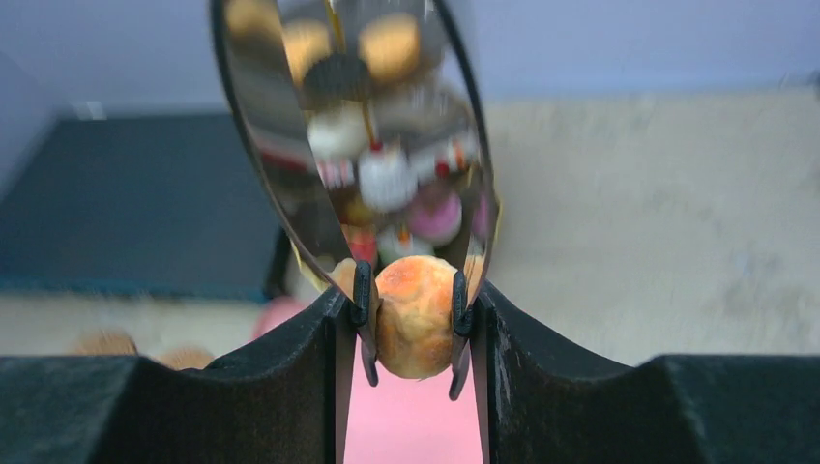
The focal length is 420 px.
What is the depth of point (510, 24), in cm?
54.4
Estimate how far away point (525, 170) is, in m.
0.526
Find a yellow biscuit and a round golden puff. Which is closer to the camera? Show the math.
Yellow biscuit: pixel (388, 38), depth ≈ 31.2 cm
Round golden puff: pixel (414, 282), depth ≈ 12.7 cm
Comparison: 12.7 < 31.2
Closer to the camera: round golden puff
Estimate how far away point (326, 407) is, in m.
0.083
